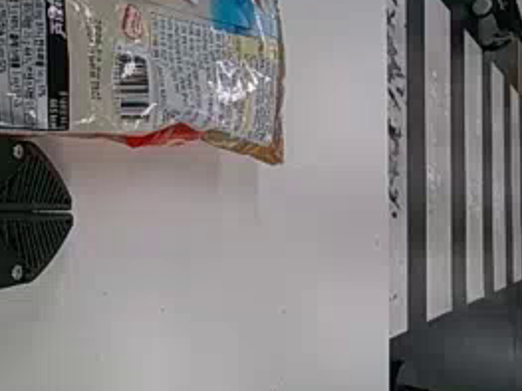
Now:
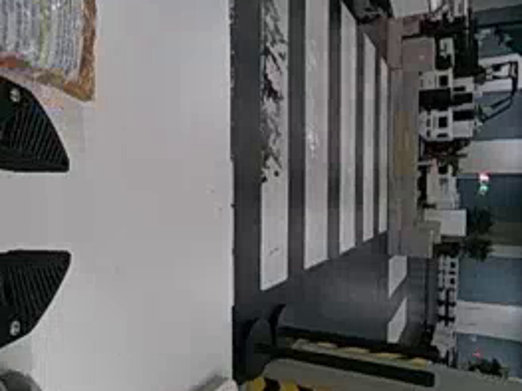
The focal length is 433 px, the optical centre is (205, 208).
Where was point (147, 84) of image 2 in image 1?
[312, 140]
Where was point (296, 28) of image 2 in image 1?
[415, 62]
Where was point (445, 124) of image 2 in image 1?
out of view
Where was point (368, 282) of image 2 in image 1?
[502, 339]
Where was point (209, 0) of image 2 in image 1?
[368, 46]
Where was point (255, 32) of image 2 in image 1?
hidden
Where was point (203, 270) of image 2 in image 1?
[362, 343]
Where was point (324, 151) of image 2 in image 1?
[447, 190]
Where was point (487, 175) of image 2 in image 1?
out of view
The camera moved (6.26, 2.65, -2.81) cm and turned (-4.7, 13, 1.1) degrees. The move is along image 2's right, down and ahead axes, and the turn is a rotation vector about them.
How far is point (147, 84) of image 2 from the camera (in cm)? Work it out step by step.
Same point in image 1: (312, 140)
Lens distortion: small
Corrected for the turn = (312, 140) rotated by (4.7, -13, -1.1) degrees = (211, 104)
Shift in x = 211 - 147 = 64 px
Pixels from centre = 211 - 205 = 6 px
Depth = (focal length * move right - pixels from centre * move ahead) / shift = (433 * 6.26 - 6 * (-2.81)) / 64 = (2710.58 - (-16.86)) / 64 = 2727.44 / 64 = 42.6 cm
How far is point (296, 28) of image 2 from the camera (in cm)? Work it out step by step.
Same point in image 1: (415, 62)
Lens distortion: small
Corrected for the turn = (415, 62) rotated by (4.7, -13, -1.1) degrees = (305, 31)
Shift in x = 305 - 296 = 9 px, too small to triangulate
Estimated depth: about 283.7 cm
